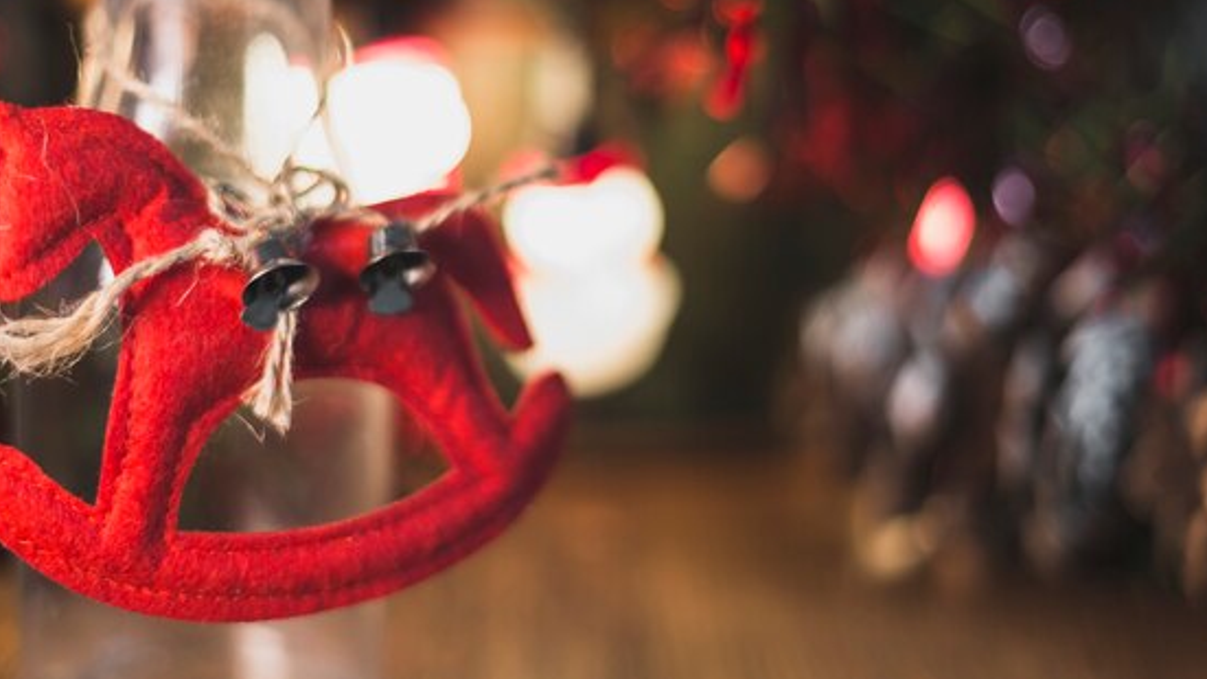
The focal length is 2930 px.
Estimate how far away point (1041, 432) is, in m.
0.64
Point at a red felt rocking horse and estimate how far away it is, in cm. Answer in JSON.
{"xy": [220, 364], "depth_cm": 48.1}
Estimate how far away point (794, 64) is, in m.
0.65
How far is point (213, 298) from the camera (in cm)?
48.2
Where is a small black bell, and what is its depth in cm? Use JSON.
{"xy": [395, 268], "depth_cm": 48.7}
